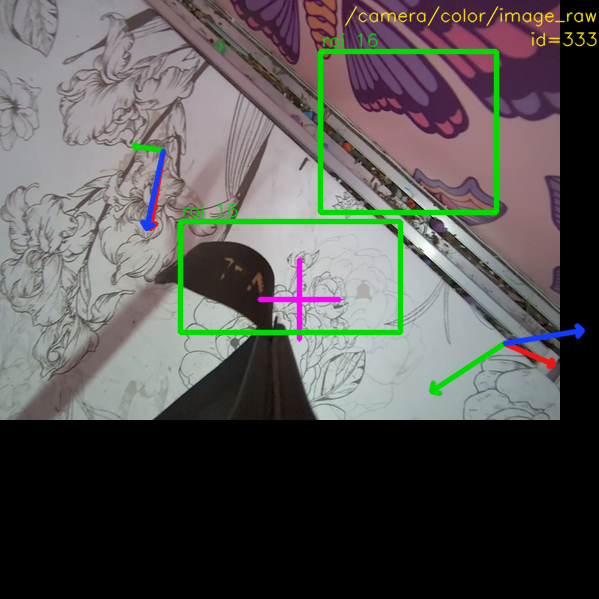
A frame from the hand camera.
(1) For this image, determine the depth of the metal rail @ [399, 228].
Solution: 20.4 centimetres
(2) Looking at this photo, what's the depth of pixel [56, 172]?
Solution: 18.6 centimetres
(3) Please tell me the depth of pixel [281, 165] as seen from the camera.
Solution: 18.8 centimetres
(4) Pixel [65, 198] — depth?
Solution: 18.6 centimetres
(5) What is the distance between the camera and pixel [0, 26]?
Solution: 19.1 centimetres
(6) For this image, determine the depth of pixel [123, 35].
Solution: 19.1 centimetres
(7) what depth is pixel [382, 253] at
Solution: 18.6 centimetres
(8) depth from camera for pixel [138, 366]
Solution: 18.1 centimetres
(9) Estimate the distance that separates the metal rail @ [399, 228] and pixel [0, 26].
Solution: 37.9 centimetres
